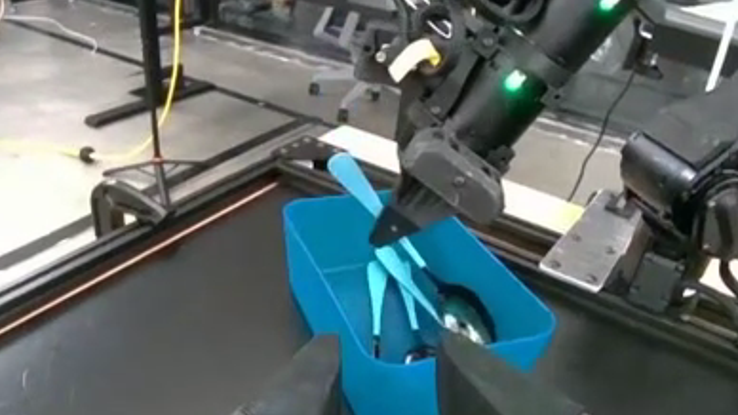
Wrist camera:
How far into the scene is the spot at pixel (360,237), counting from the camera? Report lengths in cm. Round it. 51 centimeters
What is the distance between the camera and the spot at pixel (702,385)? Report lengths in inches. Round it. 17 inches
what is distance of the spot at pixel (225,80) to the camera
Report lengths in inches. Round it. 133 inches
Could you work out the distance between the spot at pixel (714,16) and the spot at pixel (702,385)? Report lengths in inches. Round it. 21 inches
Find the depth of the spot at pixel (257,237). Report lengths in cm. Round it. 53 centimeters
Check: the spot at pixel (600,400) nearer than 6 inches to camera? No
